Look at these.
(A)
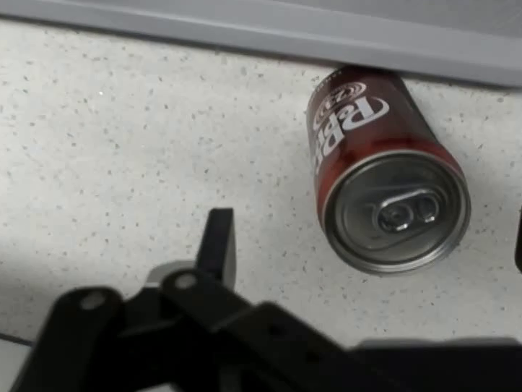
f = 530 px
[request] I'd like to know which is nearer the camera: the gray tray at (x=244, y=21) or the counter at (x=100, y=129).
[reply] The gray tray
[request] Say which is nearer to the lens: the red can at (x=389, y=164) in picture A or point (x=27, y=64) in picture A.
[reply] The red can at (x=389, y=164) in picture A
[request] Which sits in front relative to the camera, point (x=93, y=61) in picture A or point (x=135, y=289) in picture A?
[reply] Point (x=93, y=61) in picture A
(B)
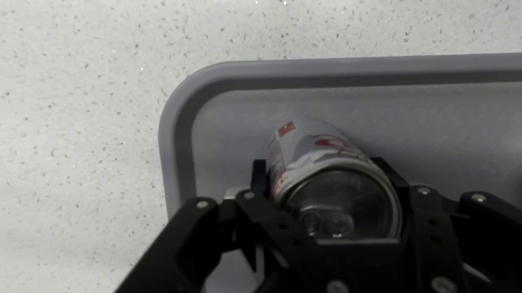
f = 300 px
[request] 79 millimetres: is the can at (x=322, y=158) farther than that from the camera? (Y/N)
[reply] Y
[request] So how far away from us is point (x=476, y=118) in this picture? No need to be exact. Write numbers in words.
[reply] Two hundred twenty-three millimetres
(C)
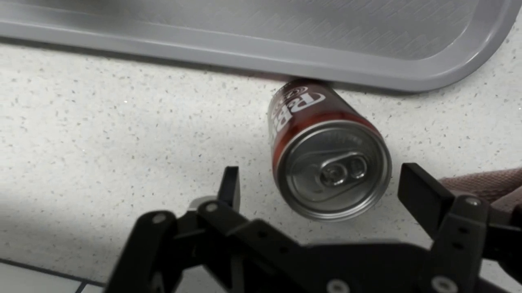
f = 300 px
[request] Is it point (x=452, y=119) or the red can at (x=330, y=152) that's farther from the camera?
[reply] Point (x=452, y=119)
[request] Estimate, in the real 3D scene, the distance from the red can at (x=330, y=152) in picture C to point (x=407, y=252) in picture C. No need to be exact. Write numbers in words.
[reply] Fifty-six millimetres
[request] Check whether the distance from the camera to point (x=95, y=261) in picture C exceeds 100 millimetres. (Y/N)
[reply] Y
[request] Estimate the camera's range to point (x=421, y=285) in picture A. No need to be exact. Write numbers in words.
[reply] Three hundred thirty-nine millimetres
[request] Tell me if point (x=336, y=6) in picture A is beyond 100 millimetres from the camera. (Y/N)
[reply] Y
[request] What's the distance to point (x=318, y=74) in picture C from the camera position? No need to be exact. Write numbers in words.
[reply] Two hundred eight millimetres
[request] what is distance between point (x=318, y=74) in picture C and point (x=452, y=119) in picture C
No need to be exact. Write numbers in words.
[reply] One hundred twenty-one millimetres
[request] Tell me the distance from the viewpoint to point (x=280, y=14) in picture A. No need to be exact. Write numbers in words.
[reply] Two hundred fifty millimetres
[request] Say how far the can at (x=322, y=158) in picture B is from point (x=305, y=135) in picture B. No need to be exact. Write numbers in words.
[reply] Thirty-nine millimetres
